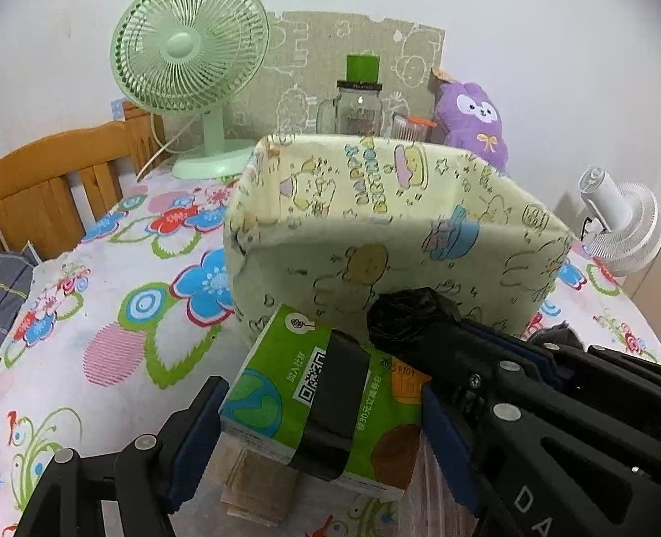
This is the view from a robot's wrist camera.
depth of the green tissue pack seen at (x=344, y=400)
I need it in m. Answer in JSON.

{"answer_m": 0.103}

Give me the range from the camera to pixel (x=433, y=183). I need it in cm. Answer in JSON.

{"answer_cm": 27.4}

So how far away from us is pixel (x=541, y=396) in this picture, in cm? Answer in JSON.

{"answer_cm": 6.2}

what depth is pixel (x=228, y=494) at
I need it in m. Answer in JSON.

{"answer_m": 0.109}

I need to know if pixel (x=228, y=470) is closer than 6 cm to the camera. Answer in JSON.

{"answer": false}

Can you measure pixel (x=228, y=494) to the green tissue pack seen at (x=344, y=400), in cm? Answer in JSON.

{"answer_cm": 7.8}

